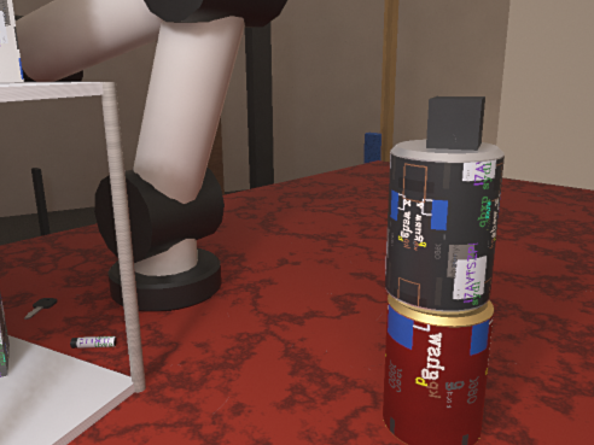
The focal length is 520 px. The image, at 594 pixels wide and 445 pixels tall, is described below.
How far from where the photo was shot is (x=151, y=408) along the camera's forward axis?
43.1 cm

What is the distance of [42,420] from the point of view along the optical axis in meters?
0.402

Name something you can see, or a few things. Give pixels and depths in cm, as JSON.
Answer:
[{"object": "cube", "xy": [455, 122], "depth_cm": 33.4}, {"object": "battery", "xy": [93, 341], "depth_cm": 51.9}, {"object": "can", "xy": [442, 226], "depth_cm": 33.4}]

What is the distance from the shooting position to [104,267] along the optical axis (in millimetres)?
735

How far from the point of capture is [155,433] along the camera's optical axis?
402mm

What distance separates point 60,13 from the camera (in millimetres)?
550

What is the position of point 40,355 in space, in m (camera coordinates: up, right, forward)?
(-0.128, -0.249, 0.493)

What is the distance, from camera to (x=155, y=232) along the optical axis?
563 mm

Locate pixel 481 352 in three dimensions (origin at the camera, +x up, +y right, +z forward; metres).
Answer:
(-0.090, 0.126, 0.362)

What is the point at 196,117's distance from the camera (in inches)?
21.06

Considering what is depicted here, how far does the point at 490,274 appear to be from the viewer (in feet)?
1.179
